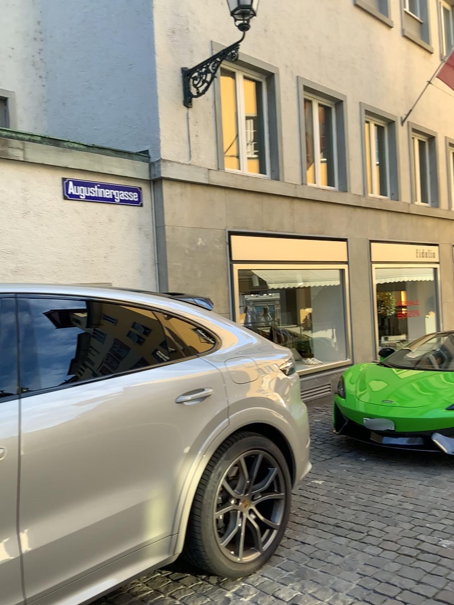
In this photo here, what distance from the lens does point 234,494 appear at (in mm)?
2746

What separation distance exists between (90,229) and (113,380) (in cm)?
304

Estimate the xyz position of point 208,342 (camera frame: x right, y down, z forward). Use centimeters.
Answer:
(-10, 27, 286)

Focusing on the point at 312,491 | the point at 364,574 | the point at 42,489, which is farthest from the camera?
the point at 312,491

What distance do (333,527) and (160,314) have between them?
177 cm

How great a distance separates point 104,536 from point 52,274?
309 centimetres

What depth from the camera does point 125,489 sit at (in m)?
2.20

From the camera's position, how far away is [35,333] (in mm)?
2125

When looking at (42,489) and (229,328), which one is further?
(229,328)

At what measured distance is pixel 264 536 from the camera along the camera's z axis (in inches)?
111

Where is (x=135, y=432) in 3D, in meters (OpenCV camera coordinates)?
(-0.41, 0.61, 2.25)

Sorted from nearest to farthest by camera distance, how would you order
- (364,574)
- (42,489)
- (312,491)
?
(42,489), (364,574), (312,491)

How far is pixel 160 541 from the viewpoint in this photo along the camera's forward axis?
7.66ft

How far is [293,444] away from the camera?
3.03 m

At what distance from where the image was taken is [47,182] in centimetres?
473

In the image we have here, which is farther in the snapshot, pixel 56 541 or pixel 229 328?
pixel 229 328

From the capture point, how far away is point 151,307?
2719 millimetres

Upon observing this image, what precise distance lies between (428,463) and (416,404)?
0.52 meters

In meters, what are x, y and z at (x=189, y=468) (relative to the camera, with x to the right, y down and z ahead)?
(-0.18, 0.83, 2.44)

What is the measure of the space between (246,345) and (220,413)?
0.54 metres

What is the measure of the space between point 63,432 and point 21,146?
339 centimetres

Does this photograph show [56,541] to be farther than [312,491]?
No

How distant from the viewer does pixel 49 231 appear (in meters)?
4.73
